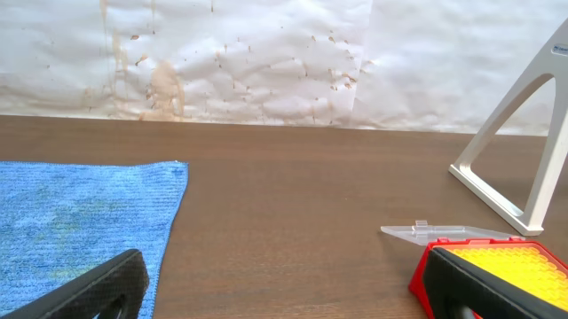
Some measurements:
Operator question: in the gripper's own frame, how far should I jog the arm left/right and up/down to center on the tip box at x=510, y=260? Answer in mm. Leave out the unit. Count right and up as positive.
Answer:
(206, -125)
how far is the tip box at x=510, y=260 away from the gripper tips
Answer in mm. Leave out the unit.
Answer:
278
